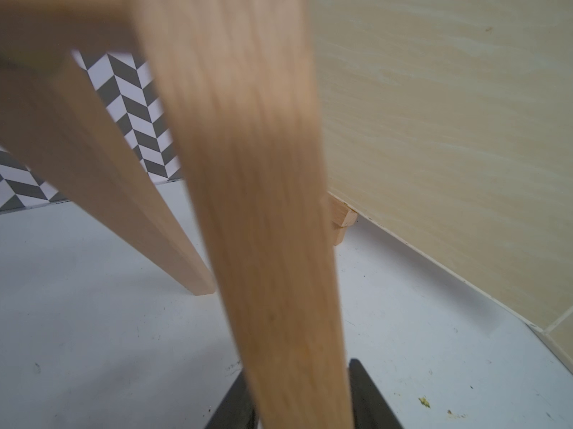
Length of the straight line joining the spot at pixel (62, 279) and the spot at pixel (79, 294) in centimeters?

approximately 2.8 cm

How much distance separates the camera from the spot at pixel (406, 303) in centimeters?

approximately 24.0 cm

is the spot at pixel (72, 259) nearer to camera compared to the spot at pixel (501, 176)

no

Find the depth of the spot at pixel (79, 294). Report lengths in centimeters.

approximately 21.2 cm

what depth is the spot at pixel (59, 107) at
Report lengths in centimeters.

approximately 6.5 cm

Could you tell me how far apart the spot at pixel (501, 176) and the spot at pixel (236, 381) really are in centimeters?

approximately 19.3 cm

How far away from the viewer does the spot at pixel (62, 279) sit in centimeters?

approximately 22.1 cm

